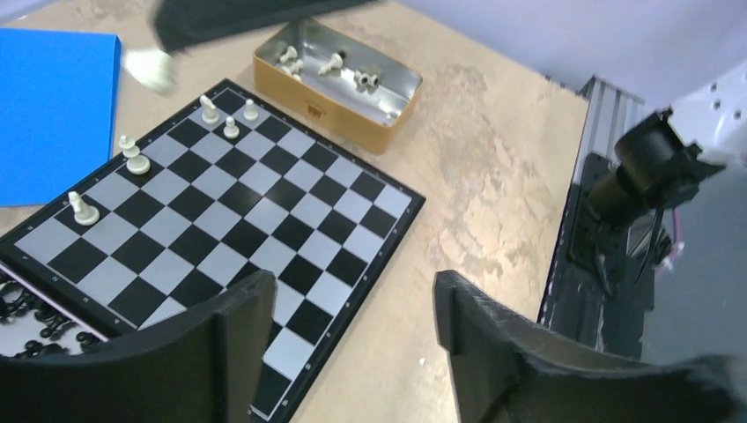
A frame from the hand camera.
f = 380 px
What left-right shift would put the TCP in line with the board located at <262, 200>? Left by 10.9 cm
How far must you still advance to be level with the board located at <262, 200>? 18.7 cm
